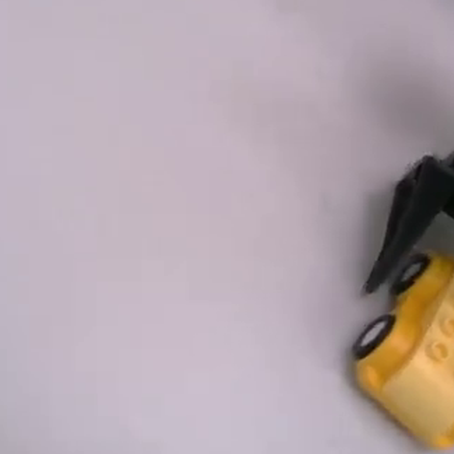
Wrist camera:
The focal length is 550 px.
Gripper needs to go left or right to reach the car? right
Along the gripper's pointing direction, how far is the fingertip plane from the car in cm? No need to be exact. 11 cm
